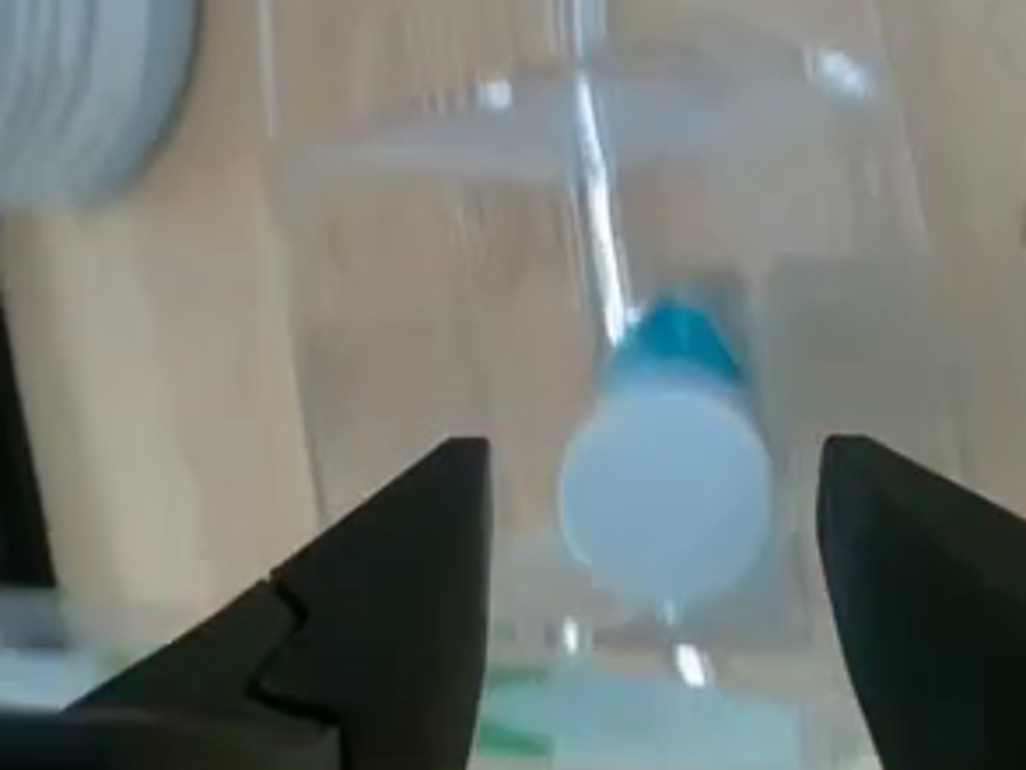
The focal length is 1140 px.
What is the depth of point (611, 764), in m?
0.162
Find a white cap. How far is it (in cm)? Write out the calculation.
Location: (663, 470)
Opposite edges: (665, 379), (665, 603)
Size in pixels = 603 - 379 = 224 px
Real size ≈ 2.2 cm
Distance = focal length × real size / size in pixels = 1140 × 2.2 / 224 = 11.2 cm
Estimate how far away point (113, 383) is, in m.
0.300
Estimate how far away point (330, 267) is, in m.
0.258
